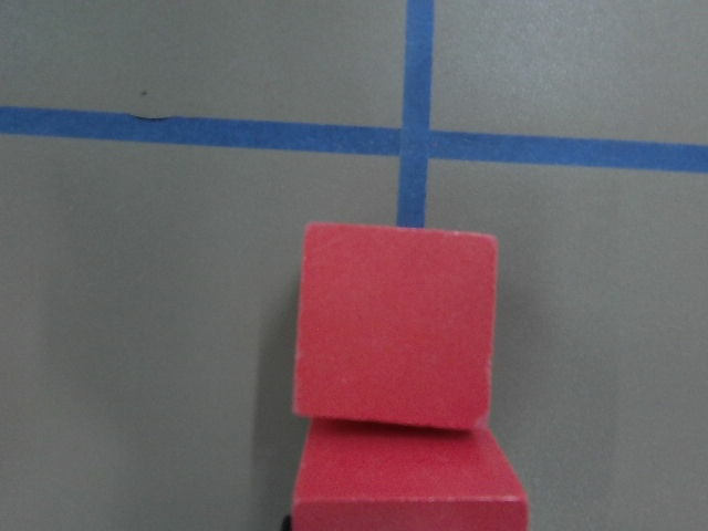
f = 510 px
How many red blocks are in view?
two
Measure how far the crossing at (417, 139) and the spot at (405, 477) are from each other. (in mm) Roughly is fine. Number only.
115
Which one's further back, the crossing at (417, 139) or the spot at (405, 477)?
crossing
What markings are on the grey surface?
crossing blue lines
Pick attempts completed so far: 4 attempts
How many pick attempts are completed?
4 attempts
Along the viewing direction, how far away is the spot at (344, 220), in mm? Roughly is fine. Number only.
182
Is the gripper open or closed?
can't tell from this view
